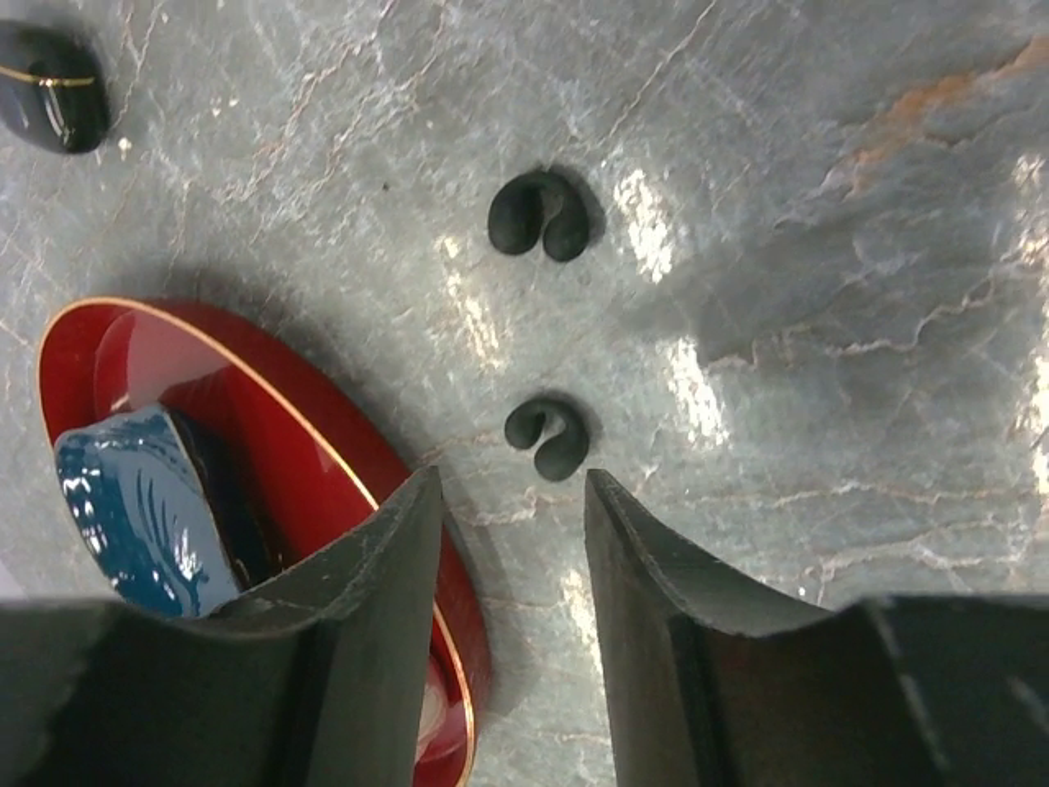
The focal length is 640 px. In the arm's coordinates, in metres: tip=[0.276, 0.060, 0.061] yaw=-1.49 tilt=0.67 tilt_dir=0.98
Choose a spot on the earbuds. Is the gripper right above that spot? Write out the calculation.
Earbuds: pixel (549, 436)
Going straight down, the gripper lands at: (605, 398)
Offset right in the image ≈ -0.018 m
Offset up in the image ≈ -0.018 m
Image right, in the arm's axes = (cos(yaw), sin(yaw)) = (cos(-1.49), sin(-1.49)) = (0.081, -0.997)
Image up, in the arm's axes = (-sin(yaw), cos(yaw)) = (0.997, 0.081)
Move = offset right · image right + offset up · image up = -0.018 · (0.081, -0.997) + (-0.018) · (0.997, 0.081) = (-0.019, 0.016) m
Goal = tip + move = (0.276, 0.060) + (-0.019, 0.016) = (0.257, 0.076) m
Length of the move = √((-0.019)² + 0.016²) = 0.025 m
Lined up (within 0.02 m)? 0.025 ≥ 0.02, so no
